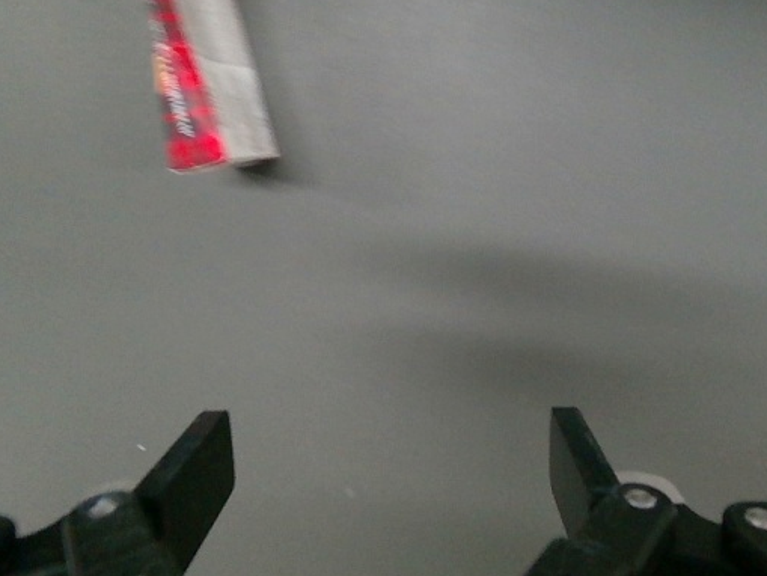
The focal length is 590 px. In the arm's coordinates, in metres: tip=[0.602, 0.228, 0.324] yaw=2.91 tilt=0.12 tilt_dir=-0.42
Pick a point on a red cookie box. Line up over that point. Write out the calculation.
Red cookie box: pixel (186, 27)
Going straight down, the gripper lands at: (459, 238)
Gap right in the picture ≈ -0.174 m
Gap up in the picture ≈ 0.154 m
Picture right, in the arm's axes = (cos(yaw), sin(yaw)) = (cos(2.91), sin(2.91)) = (-0.973, 0.230)
Picture up, in the arm's axes = (-sin(yaw), cos(yaw)) = (-0.230, -0.973)
Move = gap right × picture right + gap up × picture up = -0.174 × (-0.973, 0.230) + 0.154 × (-0.230, -0.973) = (0.134, -0.190) m
New position = tip + move = (0.602, 0.228) + (0.134, -0.190) = (0.736, 0.038) m
Length of the move = √(0.134² + (-0.190)²) = 0.232 m
Lined up before the move (within 0.02 m)? 0.232 ≥ 0.02, so no
